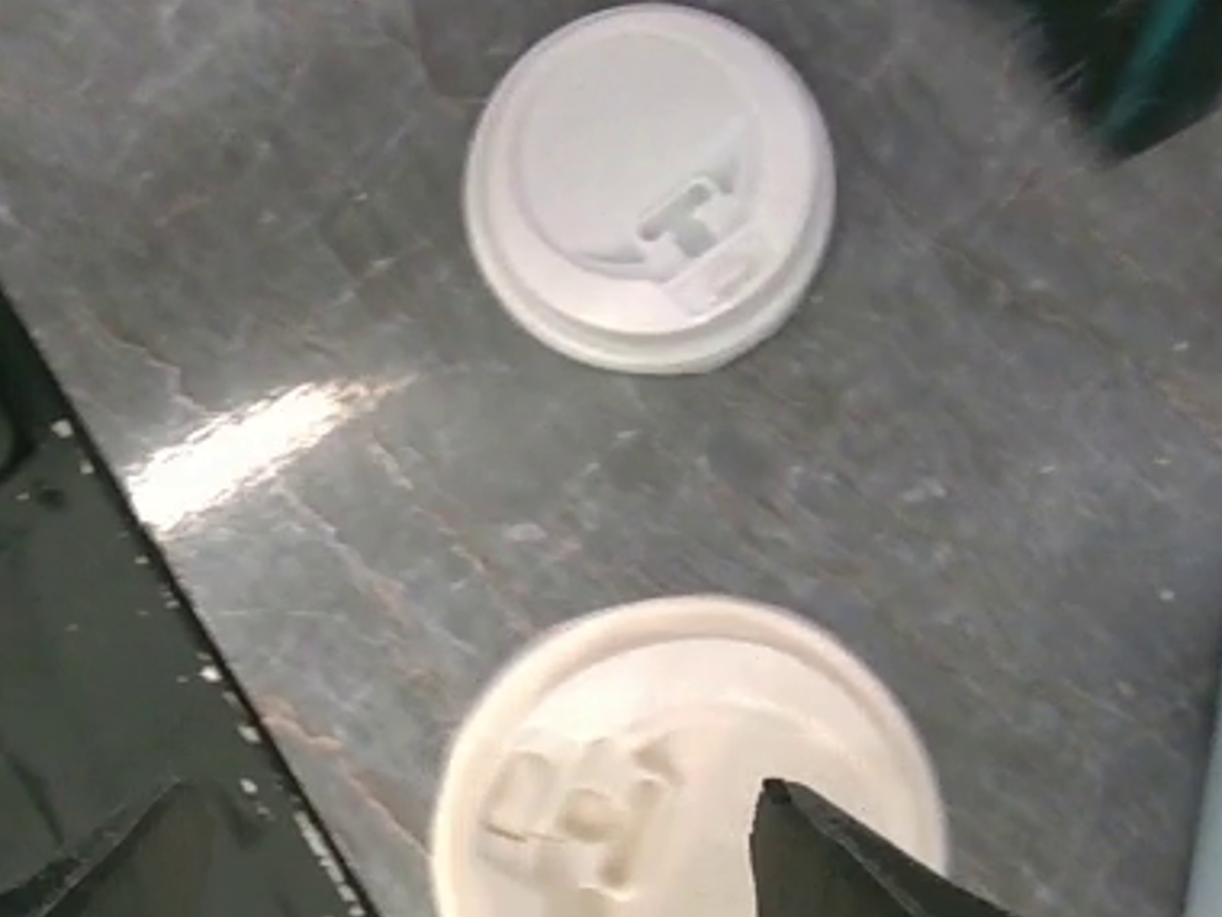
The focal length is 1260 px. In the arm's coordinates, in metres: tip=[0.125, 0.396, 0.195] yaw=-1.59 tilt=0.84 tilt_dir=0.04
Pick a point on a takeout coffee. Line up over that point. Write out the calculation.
Takeout coffee: at (693, 841)
Spot straight below the gripper: (505, 744)
Offset right in the picture ≈ 0.032 m
Offset up in the picture ≈ -0.017 m
Picture right, in the arm's axes = (cos(yaw), sin(yaw)) = (cos(-1.59), sin(-1.59)) = (-0.019, -1.000)
Picture up, in the arm's axes = (-sin(yaw), cos(yaw)) = (1.000, -0.019)
Move = offset right × picture right + offset up × picture up = 0.032 × (-0.019, -1.000) + (-0.017) × (1.000, -0.019) = (-0.018, -0.032) m
New position = tip + move = (0.125, 0.396) + (-0.018, -0.032) = (0.107, 0.364) m
Distance to move = √((-0.018)² + (-0.032)²) = 0.037 m
Lined up before the move (within 0.02 m)? 0.037 ≥ 0.02, so no
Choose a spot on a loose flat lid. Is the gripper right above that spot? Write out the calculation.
Loose flat lid: at (647, 181)
Spot straight below the gripper: (505, 744)
Offset right in the picture ≈ 0.031 m
Offset up in the picture ≈ 0.125 m
Picture right, in the arm's axes = (cos(yaw), sin(yaw)) = (cos(-1.59), sin(-1.59)) = (-0.019, -1.000)
Picture up, in the arm's axes = (-sin(yaw), cos(yaw)) = (1.000, -0.019)
Move = offset right × picture right + offset up × picture up = 0.031 × (-0.019, -1.000) + 0.125 × (1.000, -0.019) = (0.124, -0.033) m
New position = tip + move = (0.125, 0.396) + (0.124, -0.033) = (0.249, 0.363) m
Distance to move = √(0.124² + (-0.033)²) = 0.128 m
Lined up (within 0.02 m)? 0.128 ≥ 0.02, so no
